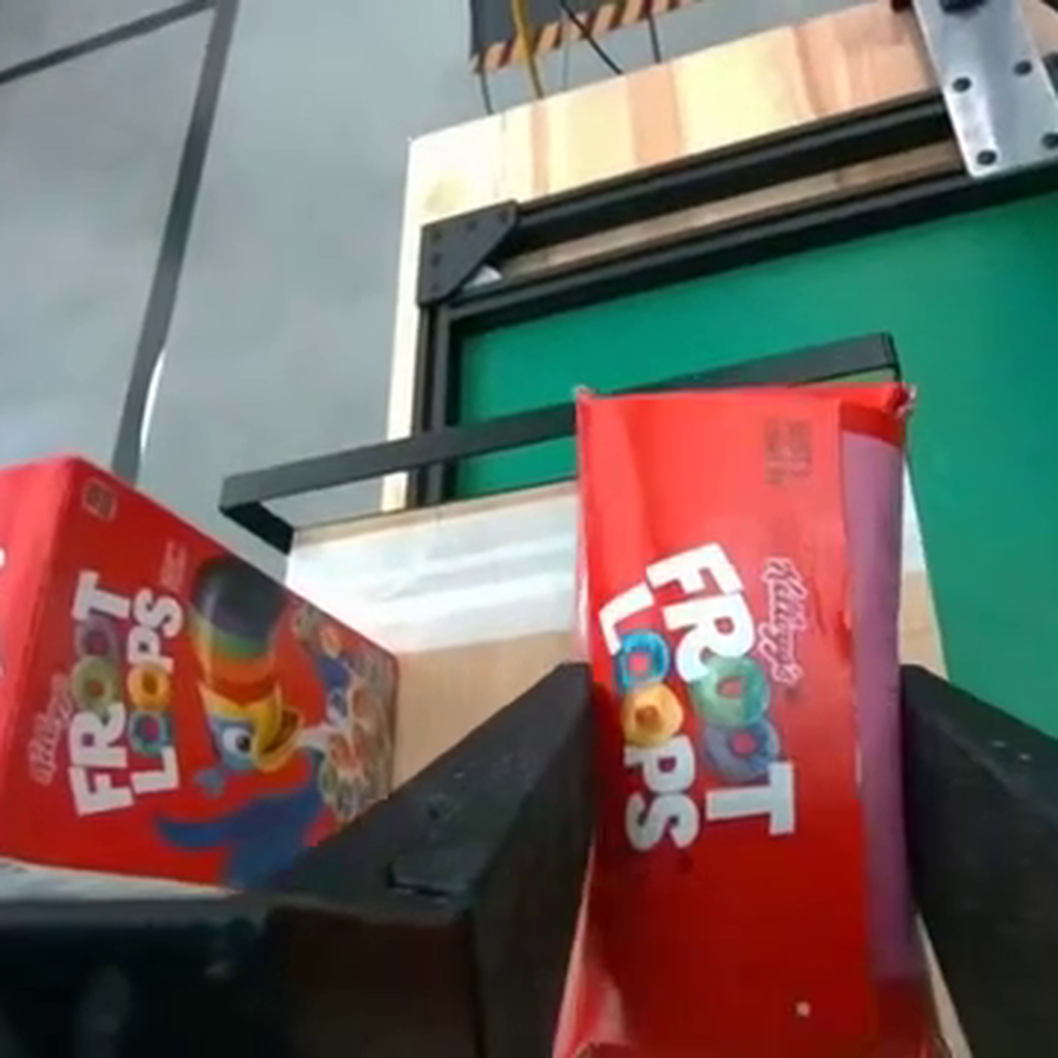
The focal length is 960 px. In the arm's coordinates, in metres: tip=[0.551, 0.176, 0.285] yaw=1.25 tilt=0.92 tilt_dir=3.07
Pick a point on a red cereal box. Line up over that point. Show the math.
Red cereal box: at (753, 733)
Where the gripper would land: (742, 703)
Gap right in the image ≈ 0.004 m
Gap up in the image ≈ -0.008 m
Image right, in the arm's axes = (cos(yaw), sin(yaw)) = (cos(1.25), sin(1.25)) = (0.315, 0.949)
Image up, in the arm's axes = (-sin(yaw), cos(yaw)) = (-0.949, 0.315)
Move = gap right × image right + gap up × image up = 0.004 × (0.315, 0.949) + (-0.008) × (-0.949, 0.315) = (0.009, 0.001) m
Target = tip + move = (0.551, 0.176) + (0.009, 0.001) = (0.560, 0.177) m
Distance to move = √(0.009² + 0.001²) = 0.009 m
Lined up before the move (within 0.02 m)? 0.009 < 0.02, so yes
